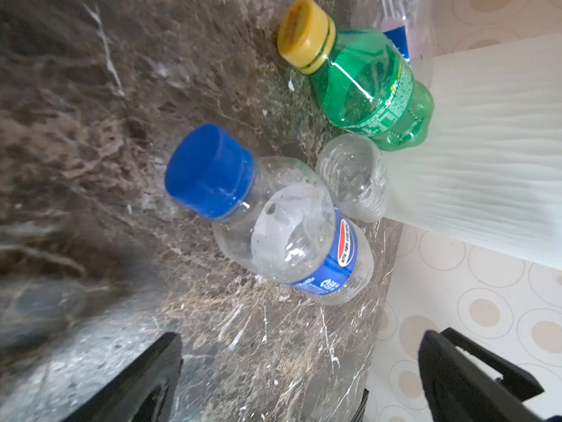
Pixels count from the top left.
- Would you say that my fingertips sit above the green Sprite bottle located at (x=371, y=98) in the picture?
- No.
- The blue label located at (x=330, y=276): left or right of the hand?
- Easy: right.
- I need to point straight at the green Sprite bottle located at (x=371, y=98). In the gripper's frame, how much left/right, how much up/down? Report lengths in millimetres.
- You'd move 50 mm to the right and 77 mm up.
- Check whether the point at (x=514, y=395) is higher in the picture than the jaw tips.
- No.
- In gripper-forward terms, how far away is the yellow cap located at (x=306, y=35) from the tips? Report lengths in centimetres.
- About 9.0 cm.
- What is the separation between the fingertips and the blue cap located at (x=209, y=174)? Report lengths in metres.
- Approximately 0.069 m.
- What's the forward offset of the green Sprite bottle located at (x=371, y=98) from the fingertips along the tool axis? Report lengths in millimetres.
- Looks like 110 mm.
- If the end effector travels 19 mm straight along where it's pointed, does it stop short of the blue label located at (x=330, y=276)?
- Yes.
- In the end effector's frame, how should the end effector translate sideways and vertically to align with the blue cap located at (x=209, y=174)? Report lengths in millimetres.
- To center the blue cap located at (x=209, y=174) on the tool axis, the gripper moves 29 mm to the left and 61 mm up.
